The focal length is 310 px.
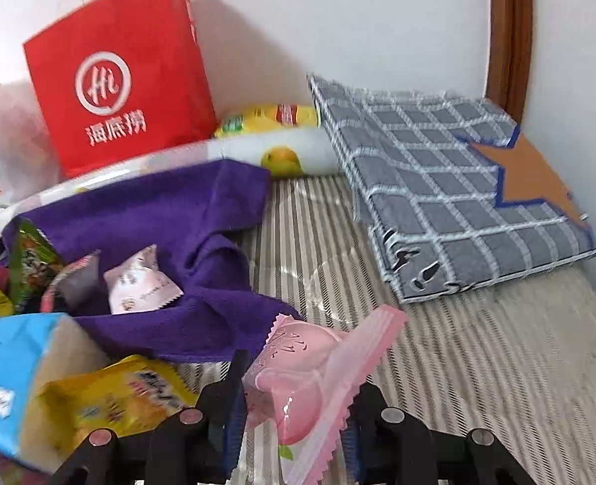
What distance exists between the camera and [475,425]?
12.0 cm

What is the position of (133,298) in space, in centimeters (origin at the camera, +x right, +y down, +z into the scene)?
(-11.2, 3.6, 18.4)

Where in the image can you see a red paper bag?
(121, 80)

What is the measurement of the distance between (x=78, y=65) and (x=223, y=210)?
0.297 meters

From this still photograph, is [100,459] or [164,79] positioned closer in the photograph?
[100,459]

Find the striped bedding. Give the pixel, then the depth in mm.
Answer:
(518, 383), 133 mm

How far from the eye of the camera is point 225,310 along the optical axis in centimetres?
15.9

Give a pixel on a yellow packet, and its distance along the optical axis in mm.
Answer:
(116, 397), 98 mm

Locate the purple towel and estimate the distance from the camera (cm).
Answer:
(176, 228), 26.4 cm

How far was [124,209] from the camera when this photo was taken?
1.016 ft

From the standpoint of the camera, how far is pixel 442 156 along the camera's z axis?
28.2 centimetres

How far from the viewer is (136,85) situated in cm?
29.3

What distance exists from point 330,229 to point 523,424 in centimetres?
21.2

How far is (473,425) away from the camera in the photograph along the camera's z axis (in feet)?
0.394

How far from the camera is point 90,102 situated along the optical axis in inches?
11.64

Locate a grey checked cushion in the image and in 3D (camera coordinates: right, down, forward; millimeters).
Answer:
(458, 194), at (139, -45, 236)

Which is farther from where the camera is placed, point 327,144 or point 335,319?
point 327,144

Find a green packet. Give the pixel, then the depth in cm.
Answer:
[29, 259], 18.9 cm

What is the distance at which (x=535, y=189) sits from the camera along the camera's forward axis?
24.3cm

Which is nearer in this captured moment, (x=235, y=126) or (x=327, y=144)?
(x=327, y=144)

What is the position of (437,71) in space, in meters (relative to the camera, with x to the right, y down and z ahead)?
(0.226, -0.286, 0.405)

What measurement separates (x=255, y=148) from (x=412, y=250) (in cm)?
20.7

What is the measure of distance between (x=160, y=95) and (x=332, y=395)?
36.1cm
